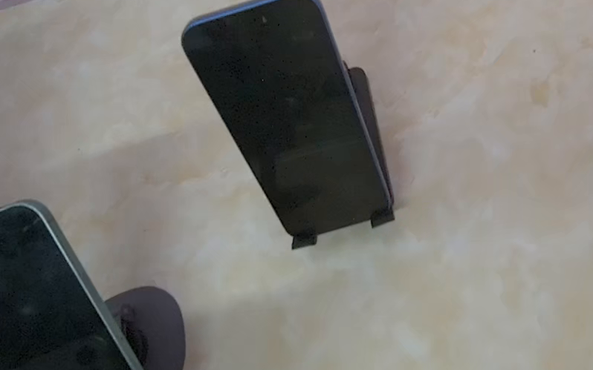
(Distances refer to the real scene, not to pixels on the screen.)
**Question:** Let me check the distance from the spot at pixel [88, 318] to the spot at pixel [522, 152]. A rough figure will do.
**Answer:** Around 28 cm.

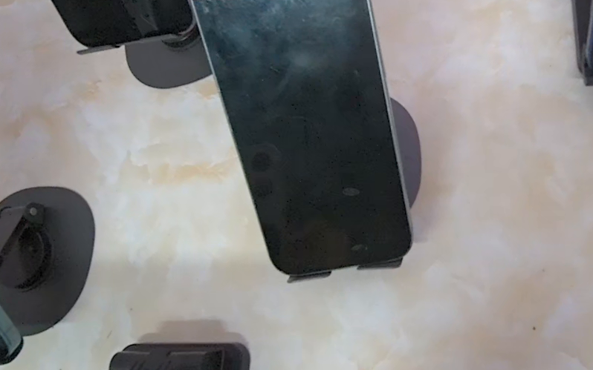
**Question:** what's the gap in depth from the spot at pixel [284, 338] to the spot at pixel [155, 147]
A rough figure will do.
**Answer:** About 6 cm further away.

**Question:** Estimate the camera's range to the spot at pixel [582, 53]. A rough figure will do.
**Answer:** Depth: 23 cm.

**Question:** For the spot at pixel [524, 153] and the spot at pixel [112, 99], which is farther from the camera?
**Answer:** The spot at pixel [112, 99] is further away.

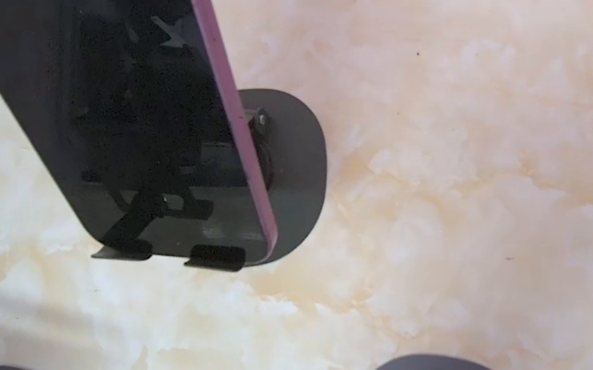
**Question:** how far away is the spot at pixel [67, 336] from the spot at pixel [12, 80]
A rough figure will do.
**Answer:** 14 cm or so.

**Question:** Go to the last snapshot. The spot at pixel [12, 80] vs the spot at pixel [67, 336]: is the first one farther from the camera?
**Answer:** No

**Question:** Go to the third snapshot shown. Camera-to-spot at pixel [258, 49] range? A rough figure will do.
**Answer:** Estimated at 27 cm.

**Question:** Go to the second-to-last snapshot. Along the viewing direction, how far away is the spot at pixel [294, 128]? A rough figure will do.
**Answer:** Its depth is about 22 cm.

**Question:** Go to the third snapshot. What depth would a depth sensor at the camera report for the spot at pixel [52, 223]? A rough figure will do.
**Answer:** Maybe 28 cm.

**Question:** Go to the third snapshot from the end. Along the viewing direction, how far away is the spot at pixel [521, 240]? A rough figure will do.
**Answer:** It's about 30 cm away.

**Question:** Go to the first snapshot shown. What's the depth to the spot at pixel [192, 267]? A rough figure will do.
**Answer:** Roughly 39 cm from the viewpoint.

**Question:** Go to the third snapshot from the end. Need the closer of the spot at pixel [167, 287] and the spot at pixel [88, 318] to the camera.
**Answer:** The spot at pixel [88, 318] is nearer the lens.

